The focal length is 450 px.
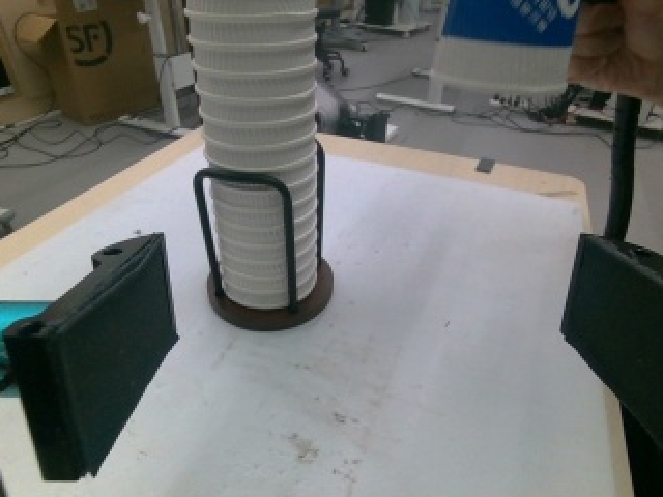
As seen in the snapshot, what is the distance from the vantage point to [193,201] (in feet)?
1.68

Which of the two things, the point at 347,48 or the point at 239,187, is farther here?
the point at 347,48

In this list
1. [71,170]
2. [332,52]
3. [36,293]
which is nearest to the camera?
[36,293]

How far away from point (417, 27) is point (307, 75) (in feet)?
15.27

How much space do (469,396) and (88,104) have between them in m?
2.60

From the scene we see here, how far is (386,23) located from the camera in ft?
13.99

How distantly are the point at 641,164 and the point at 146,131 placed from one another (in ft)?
8.01

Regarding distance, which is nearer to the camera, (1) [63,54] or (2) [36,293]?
(2) [36,293]

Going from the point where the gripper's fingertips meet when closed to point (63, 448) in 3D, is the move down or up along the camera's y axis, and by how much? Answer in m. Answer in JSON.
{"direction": "down", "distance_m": 0.022}

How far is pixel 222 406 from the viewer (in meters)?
0.29

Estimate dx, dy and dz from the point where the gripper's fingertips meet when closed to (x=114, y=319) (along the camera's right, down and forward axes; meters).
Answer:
(-0.045, 0.005, -0.038)

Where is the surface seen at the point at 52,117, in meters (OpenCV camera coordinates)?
(-1.544, -0.729, 2.460)

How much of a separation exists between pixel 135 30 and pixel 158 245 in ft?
8.96

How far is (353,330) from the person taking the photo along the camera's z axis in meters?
0.35

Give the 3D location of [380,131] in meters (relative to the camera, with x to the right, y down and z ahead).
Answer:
(0.219, -0.527, 2.028)

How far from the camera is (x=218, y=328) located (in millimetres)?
351

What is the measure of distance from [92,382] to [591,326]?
0.09 meters

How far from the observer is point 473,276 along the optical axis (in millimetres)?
413

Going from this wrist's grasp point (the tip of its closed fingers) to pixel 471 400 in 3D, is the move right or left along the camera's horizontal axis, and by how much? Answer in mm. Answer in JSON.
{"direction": "right", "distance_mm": 85}

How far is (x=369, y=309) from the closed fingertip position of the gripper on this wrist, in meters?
0.26

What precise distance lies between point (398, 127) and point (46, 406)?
251.6cm

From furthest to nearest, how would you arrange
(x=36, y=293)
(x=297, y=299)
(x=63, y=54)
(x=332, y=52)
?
(x=332, y=52)
(x=63, y=54)
(x=36, y=293)
(x=297, y=299)

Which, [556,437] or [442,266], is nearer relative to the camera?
[556,437]

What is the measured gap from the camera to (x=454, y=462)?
0.874 ft

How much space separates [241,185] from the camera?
29.4 centimetres

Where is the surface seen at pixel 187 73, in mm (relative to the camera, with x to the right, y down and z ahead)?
(-706, -858, 2190)

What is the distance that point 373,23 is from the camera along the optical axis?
4286mm
